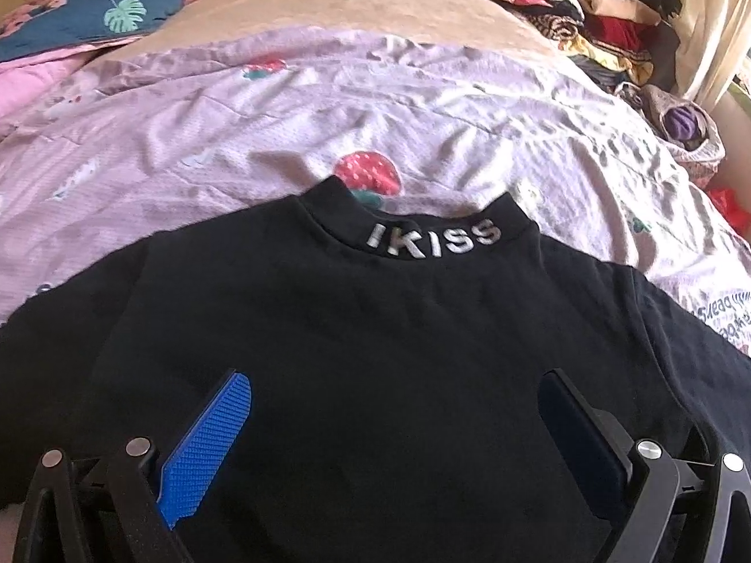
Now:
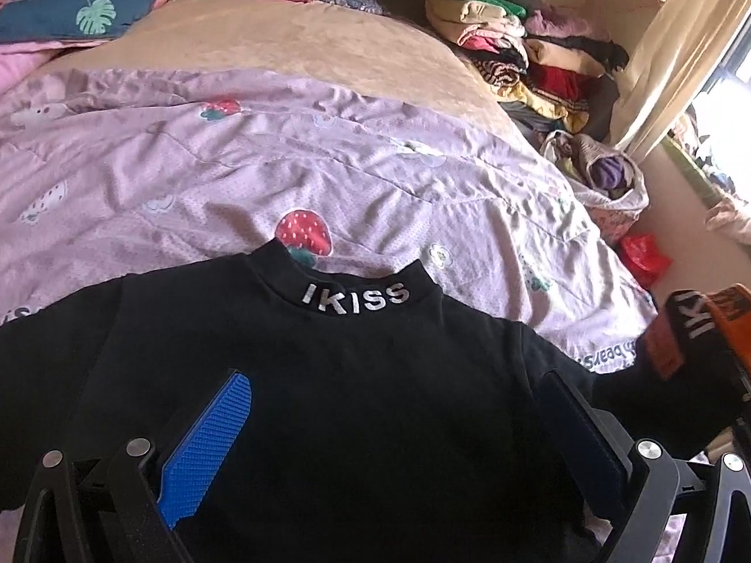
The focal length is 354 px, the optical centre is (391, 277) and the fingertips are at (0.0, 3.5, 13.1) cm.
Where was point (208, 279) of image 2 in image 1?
[252, 227]
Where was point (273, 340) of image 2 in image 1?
[332, 291]
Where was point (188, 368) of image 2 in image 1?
[224, 332]
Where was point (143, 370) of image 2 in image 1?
[168, 338]
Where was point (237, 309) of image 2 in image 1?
[286, 258]
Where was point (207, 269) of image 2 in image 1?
[250, 216]
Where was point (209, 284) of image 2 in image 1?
[253, 233]
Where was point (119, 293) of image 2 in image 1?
[144, 255]
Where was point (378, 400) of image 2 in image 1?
[471, 363]
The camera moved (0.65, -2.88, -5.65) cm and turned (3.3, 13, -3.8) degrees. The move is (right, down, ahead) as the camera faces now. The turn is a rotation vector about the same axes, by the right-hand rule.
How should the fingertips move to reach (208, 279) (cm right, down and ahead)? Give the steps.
Same point in image 1: (252, 227)
Lens distortion: too large to triangulate
Depth: about 24.1 cm
Right of the camera: about -13.7 cm
Down from the camera: about 0.1 cm
From the fingertips = (right, down, depth) - fingertips = (-13.7, 0.1, 24.1) - (0.0, 3.5, 13.1) = (-13.7, -3.4, 11.0) cm
Between the fingers? no
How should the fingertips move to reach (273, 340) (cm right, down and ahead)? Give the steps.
Same point in image 1: (332, 291)
Lens distortion: too large to triangulate
Depth: about 23.7 cm
Right of the camera: about -8.3 cm
Down from the camera: about 4.4 cm
From the fingertips = (right, down, depth) - fingertips = (-8.3, 4.4, 23.7) - (0.0, 3.5, 13.1) = (-8.3, 0.9, 10.6) cm
Between the fingers? no
